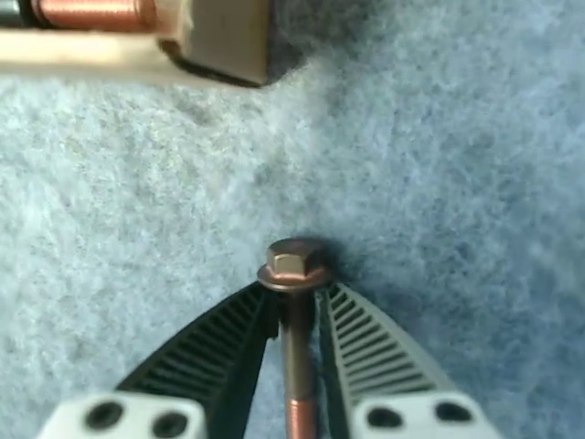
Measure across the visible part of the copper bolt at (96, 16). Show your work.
Actual span ≈ 3.0 cm
Edges: (37, 16), (155, 16)
Apparent span = 155 − 37 = 118 px
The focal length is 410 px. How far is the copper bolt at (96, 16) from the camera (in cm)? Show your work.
Distance from the camera = focal length × actual span / apparent span = 410 × 3.0 / 118 = 10.4 cm
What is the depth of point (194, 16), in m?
0.062
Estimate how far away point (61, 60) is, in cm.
6.6
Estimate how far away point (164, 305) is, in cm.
13.5
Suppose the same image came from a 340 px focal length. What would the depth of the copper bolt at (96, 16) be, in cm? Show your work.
Distance from the camera = focal length × actual span / apparent span = 340 × 3.0 / 118 = 8.6 cm
